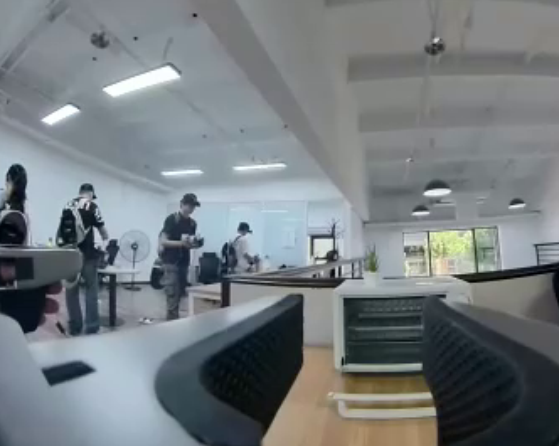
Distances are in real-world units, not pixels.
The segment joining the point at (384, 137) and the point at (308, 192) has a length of 2.08 m.
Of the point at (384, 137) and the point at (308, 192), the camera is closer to the point at (384, 137).
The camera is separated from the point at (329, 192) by 5.47 m.
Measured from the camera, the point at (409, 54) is 2.56 m away.
